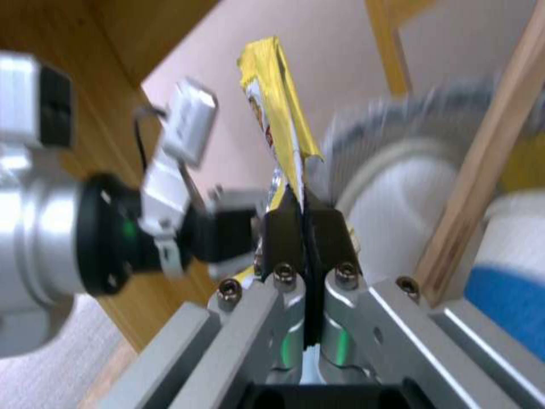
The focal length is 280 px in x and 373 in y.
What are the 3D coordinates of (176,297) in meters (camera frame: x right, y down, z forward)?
(-0.249, 0.182, 0.698)

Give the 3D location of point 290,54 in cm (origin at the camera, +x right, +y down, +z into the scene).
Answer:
(5.3, -36.2, 89.0)

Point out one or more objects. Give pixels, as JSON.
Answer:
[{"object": "yellow wrapper", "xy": [279, 108]}]

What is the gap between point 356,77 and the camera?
2.895 ft

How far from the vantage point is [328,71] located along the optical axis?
2.934 ft

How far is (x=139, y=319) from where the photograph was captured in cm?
63.5

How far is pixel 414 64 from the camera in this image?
78.7 cm

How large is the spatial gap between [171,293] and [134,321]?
9.5cm

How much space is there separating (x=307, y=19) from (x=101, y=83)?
1.936ft

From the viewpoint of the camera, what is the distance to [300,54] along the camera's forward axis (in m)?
0.888

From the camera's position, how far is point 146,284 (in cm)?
64.3

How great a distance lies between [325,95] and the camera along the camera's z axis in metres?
0.926

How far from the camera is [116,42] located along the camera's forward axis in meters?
0.686
